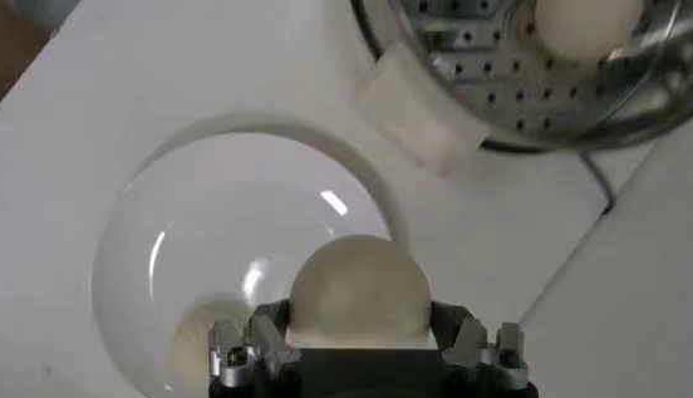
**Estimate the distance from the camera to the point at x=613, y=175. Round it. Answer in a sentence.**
Looking through the camera, the point at x=613, y=175 is about 52 cm away.

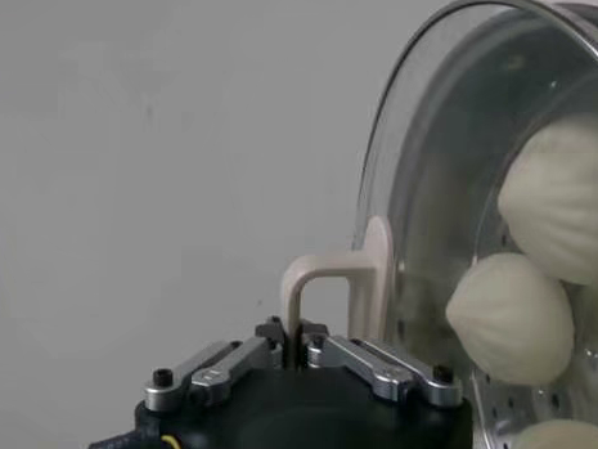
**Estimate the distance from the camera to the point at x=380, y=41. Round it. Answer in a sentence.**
Looking through the camera, the point at x=380, y=41 is about 49 cm away.

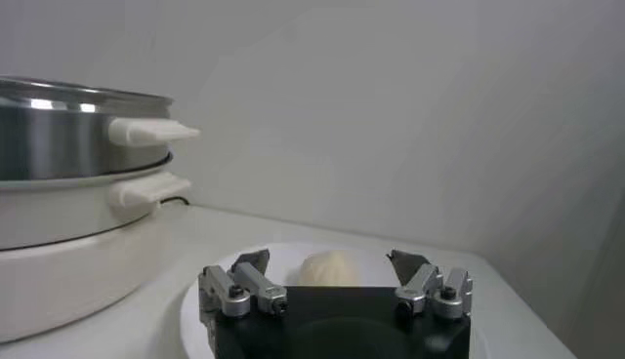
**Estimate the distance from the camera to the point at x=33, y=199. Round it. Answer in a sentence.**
Looking through the camera, the point at x=33, y=199 is about 25 cm away.

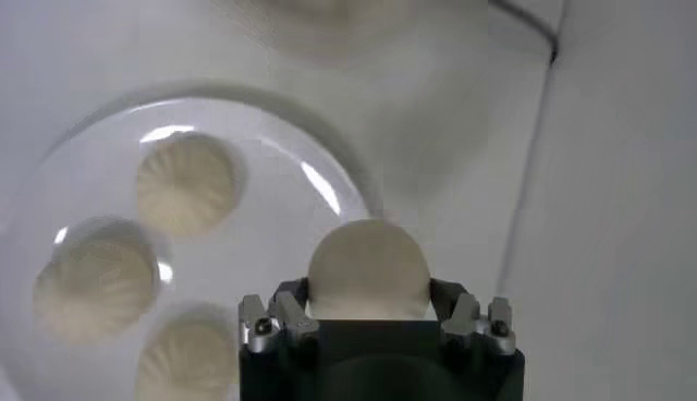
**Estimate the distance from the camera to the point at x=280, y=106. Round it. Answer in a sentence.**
Looking through the camera, the point at x=280, y=106 is about 37 cm away.

